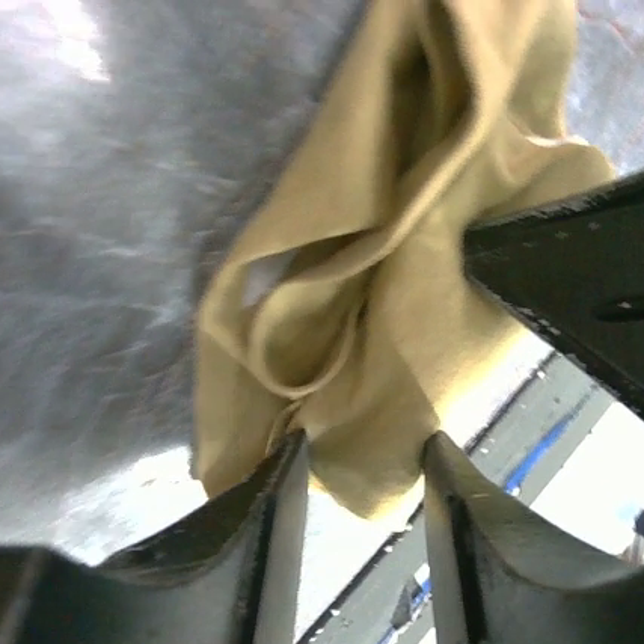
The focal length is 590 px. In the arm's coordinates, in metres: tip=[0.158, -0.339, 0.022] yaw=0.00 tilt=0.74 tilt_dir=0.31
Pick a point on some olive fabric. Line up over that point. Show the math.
Olive fabric: at (347, 331)
Where the gripper would land: (363, 438)
Error right in the image: about 0.000 m
Error up in the image: about 0.029 m
Image right, in the arm's axes = (cos(yaw), sin(yaw)) = (cos(0.00), sin(0.00)) = (1.000, 0.000)
Image up, in the arm's axes = (-sin(yaw), cos(yaw)) = (0.000, 1.000)
Move = error right * image right + error up * image up = 0.000 * (1.000, 0.000) + 0.029 * (0.000, 1.000) = (0.000, 0.029) m
Target = tip + move = (0.158, -0.339) + (0.000, 0.029) = (0.158, -0.310) m
Length of the move = sqrt(0.000^2 + 0.029^2) = 0.029 m
Already lined up (within 0.02 m)? 0.029 >= 0.02, so no
